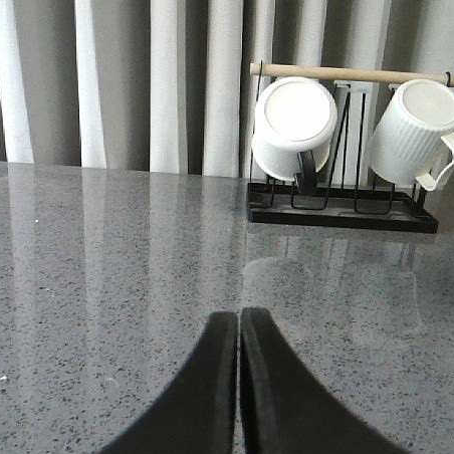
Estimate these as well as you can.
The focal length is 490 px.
Prompt: To blur out the white mug at x=423, y=115 for privacy, which half of the image can stay sharp, right or left?
Response: left

Prompt: Which side of centre would the white mug at x=423, y=115 appear on in a copy of this photo wrongly mirrored left-to-right twice, right or left?
Response: right

